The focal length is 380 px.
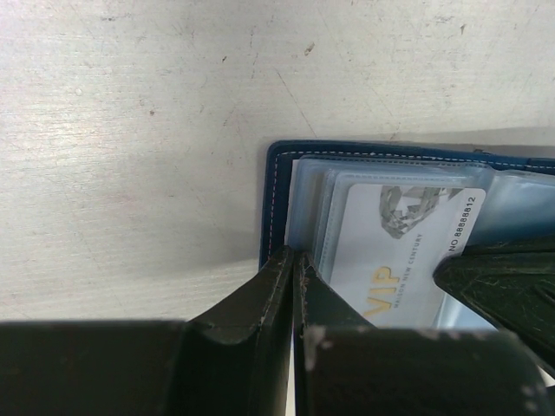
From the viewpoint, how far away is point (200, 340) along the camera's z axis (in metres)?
0.037

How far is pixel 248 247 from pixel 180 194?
3.5cm

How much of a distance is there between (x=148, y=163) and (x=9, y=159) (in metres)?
0.039

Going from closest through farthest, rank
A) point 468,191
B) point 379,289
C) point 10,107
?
point 10,107, point 468,191, point 379,289

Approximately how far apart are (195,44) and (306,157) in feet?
0.164

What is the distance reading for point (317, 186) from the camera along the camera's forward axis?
5.13 inches

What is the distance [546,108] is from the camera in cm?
14.8

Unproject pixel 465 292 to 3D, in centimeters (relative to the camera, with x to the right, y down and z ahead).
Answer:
(7.6, 3.4, 14.4)

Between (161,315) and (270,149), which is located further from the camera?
(161,315)

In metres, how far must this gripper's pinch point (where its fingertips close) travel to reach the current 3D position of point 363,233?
0.030

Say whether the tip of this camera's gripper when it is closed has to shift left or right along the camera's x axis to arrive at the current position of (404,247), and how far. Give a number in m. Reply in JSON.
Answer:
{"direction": "right", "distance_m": 0.042}

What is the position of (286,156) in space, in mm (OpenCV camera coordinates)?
(4, -18, 133)

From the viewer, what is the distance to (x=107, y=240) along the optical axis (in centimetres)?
13.8

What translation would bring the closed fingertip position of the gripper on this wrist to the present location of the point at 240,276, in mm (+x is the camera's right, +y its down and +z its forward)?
(-22, 10, 11)

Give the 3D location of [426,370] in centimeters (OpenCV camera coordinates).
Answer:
(1.2, 1.3, 2.9)

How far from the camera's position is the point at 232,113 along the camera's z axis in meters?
0.123

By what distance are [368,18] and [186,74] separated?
59 millimetres

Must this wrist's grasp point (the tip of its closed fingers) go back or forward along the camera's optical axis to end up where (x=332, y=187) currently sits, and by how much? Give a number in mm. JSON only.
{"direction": "back", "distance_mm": 24}

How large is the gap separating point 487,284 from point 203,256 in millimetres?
112

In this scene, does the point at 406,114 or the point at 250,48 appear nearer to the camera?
the point at 250,48

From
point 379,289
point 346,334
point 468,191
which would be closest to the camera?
point 346,334

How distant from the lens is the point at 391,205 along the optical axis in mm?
131

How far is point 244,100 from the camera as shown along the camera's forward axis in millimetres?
122

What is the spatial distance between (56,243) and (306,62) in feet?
0.342

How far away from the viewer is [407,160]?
0.462 feet

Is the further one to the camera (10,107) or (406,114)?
(406,114)

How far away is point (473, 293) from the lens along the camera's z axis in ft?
0.470
